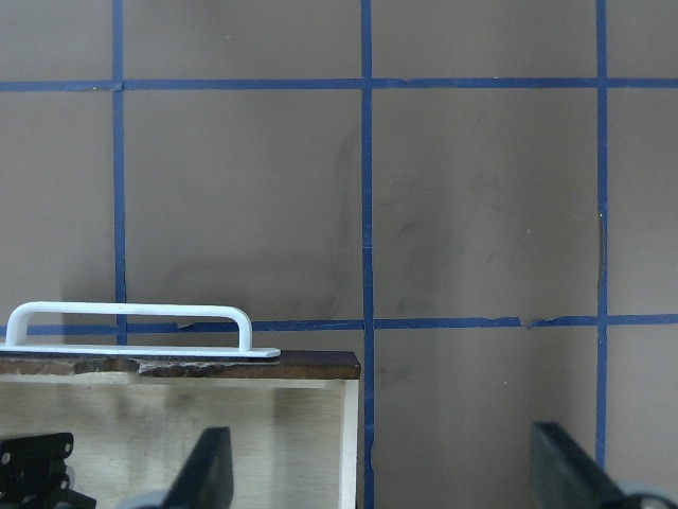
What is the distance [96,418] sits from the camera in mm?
371

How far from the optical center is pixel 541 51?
490 millimetres

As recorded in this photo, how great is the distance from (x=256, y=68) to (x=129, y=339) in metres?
0.297

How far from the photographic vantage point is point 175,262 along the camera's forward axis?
485 mm

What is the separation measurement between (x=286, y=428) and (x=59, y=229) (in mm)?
302

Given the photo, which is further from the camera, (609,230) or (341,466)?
(609,230)

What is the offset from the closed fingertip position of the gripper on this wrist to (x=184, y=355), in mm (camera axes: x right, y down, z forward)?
(-117, 9, 166)

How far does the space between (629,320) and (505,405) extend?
6.08 inches

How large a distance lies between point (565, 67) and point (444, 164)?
0.157 metres

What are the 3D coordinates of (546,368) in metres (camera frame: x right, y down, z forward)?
(0.206, 0.120, 0.500)

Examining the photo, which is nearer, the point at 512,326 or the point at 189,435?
the point at 189,435

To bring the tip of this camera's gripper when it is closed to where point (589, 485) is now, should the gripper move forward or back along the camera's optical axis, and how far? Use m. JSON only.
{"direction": "back", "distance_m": 0.049}

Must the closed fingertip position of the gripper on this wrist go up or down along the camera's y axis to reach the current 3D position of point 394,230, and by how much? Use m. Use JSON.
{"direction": "up", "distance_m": 0.081}

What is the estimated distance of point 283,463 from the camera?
0.374 meters

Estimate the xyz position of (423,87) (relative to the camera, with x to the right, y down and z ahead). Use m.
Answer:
(0.078, -0.163, 0.488)

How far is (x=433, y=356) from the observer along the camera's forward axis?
49.6cm

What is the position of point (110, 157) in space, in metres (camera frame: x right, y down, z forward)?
(-0.230, -0.092, 0.480)

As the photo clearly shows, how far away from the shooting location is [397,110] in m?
0.487

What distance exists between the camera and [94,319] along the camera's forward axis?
0.485 m

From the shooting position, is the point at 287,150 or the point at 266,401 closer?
the point at 266,401

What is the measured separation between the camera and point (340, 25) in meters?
0.483

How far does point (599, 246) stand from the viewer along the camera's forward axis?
498 mm

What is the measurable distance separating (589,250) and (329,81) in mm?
313

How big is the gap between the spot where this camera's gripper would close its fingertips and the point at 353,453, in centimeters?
21.8

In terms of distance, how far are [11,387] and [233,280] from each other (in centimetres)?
20.0
